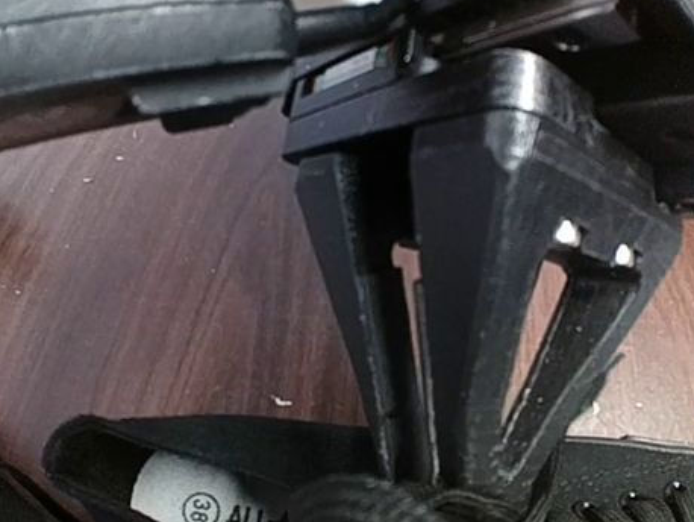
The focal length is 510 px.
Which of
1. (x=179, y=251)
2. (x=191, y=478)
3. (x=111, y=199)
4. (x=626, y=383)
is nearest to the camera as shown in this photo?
(x=191, y=478)

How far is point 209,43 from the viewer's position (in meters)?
0.051

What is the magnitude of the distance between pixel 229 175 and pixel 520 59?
0.772 feet

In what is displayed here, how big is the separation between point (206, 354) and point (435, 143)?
167 millimetres

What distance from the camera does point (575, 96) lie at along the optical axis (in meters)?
0.067

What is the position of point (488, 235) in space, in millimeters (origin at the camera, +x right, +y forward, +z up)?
(19, 68, 3)

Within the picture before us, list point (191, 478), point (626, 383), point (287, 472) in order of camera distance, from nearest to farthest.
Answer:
point (287, 472)
point (191, 478)
point (626, 383)

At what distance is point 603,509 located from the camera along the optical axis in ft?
0.393

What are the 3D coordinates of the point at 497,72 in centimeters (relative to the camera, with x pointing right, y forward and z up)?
(2.1, 6.5, 2.6)

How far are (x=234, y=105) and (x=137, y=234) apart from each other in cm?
22.0

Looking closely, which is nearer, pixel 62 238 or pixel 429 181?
pixel 429 181

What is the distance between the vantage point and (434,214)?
0.075 meters

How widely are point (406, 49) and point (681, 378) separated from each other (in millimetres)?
193

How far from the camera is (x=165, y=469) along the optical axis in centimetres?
15.8

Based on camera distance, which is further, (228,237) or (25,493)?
(228,237)

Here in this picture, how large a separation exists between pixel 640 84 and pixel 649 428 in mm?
167

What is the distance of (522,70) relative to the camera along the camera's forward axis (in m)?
0.064

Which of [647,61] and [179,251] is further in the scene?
[179,251]

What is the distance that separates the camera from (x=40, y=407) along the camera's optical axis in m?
0.197

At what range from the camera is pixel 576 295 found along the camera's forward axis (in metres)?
0.100

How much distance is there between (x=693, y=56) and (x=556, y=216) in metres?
0.032

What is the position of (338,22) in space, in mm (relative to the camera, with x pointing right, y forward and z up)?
(-2, 76, 38)

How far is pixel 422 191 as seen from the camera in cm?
7.6
